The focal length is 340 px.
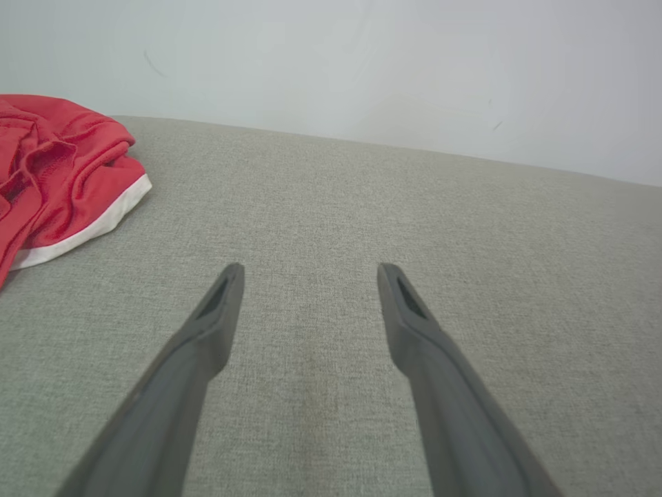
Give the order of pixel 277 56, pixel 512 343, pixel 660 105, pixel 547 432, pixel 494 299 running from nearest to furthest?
pixel 547 432 → pixel 512 343 → pixel 494 299 → pixel 277 56 → pixel 660 105

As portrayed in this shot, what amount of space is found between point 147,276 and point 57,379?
0.213ft

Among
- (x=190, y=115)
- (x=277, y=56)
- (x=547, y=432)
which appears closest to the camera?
(x=547, y=432)

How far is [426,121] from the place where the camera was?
554 mm

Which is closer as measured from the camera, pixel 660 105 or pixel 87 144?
pixel 87 144

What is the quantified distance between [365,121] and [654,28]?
438 millimetres

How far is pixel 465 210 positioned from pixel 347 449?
0.22 meters

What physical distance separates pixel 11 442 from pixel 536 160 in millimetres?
736

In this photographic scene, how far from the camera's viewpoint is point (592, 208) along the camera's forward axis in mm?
352

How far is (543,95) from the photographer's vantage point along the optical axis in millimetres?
541

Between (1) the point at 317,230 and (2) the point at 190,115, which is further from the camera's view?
(2) the point at 190,115

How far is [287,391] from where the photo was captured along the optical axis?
0.16 m

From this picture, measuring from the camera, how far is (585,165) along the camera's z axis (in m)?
0.63

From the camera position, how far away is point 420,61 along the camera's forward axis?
1.618 ft

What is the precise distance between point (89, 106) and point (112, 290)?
480mm

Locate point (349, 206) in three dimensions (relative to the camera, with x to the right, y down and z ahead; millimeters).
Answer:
(14, -33, 268)

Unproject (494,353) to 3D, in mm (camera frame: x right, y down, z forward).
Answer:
(90, 58, 192)

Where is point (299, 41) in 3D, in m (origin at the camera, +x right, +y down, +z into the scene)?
(-0.044, -0.293, 0.463)

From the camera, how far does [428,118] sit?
0.55m

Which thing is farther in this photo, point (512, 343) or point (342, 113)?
point (342, 113)

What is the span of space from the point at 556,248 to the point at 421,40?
1.184ft

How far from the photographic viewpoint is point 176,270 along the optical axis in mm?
193

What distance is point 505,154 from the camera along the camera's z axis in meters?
0.60
